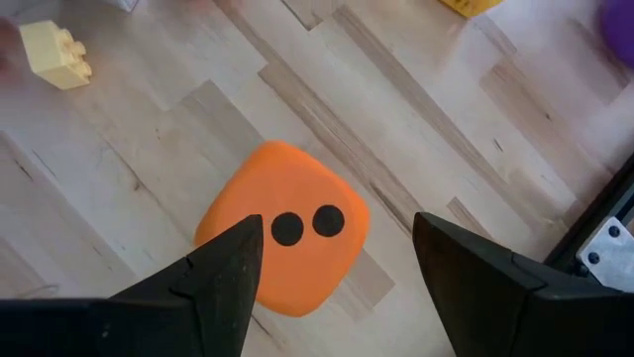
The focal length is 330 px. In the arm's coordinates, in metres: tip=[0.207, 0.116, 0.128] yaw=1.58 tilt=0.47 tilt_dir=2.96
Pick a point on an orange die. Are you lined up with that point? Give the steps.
Orange die: at (282, 238)
Where the gripper would land: (323, 224)
Offset right in the image ≈ -0.022 m
Offset up in the image ≈ -0.008 m
Image right, in the arm's axes = (cos(yaw), sin(yaw)) = (cos(1.58), sin(1.58)) = (-0.009, 1.000)
Image up, in the arm's axes = (-sin(yaw), cos(yaw)) = (-1.000, -0.009)
Move = offset right · image right + offset up · image up = -0.022 · (-0.009, 1.000) + (-0.008) · (-1.000, -0.009) = (0.008, -0.022) m
Target = tip + move = (0.207, 0.116) + (0.008, -0.022) = (0.215, 0.094) m
Distance to move = √(0.008² + (-0.022)²) = 0.023 m
Lined up (within 0.02 m)? 0.023 ≥ 0.02, so no
